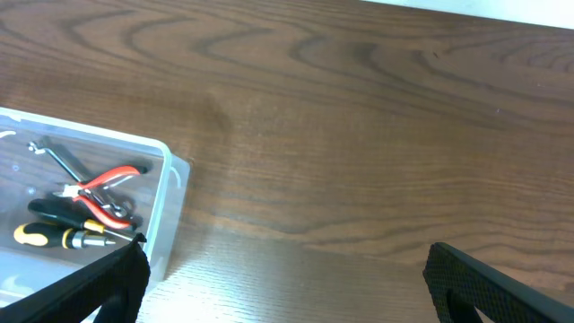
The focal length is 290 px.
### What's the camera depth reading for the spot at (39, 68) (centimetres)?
41.7

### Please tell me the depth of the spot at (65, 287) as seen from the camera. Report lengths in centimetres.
6.4

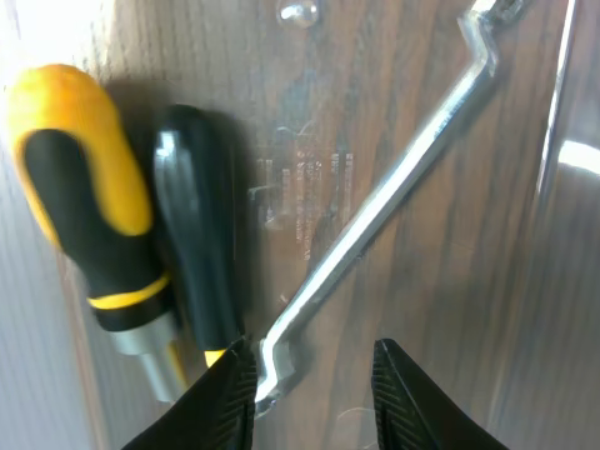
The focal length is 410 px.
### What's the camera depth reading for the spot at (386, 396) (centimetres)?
8.3

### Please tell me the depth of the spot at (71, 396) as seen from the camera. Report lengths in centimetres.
16.4

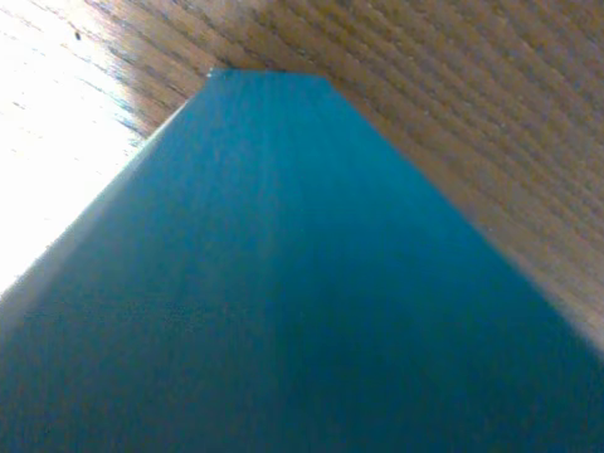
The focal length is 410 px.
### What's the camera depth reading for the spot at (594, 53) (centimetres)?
7.6

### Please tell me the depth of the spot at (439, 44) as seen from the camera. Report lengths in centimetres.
7.5

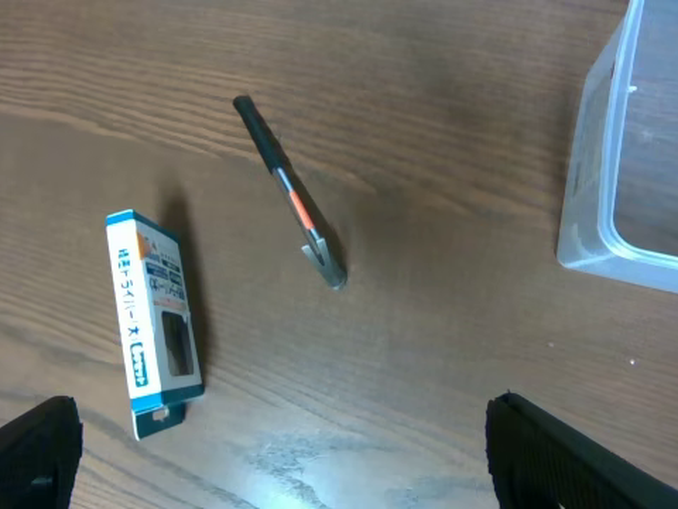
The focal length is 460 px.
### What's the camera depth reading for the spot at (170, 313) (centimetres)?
31.7

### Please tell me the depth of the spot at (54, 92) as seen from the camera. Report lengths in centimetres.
41.6

